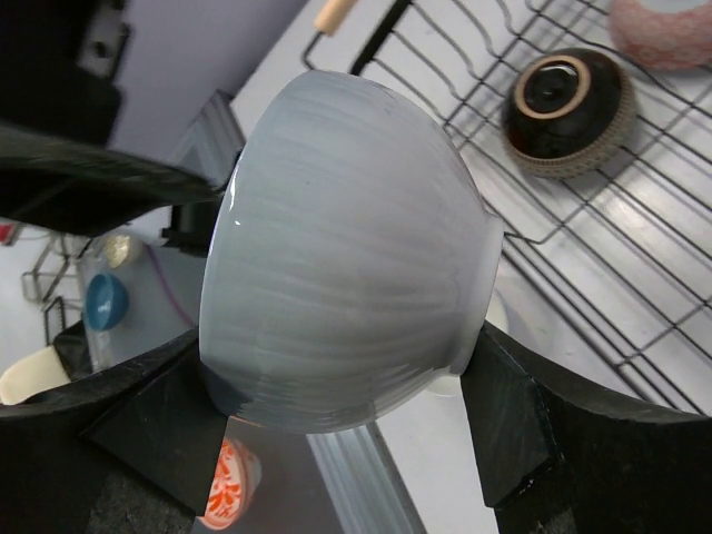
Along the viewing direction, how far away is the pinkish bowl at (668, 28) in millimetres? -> roughly 323 mm
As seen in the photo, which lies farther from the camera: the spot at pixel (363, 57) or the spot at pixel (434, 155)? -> the spot at pixel (363, 57)
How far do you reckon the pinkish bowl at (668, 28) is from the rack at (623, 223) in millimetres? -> roughly 150 mm
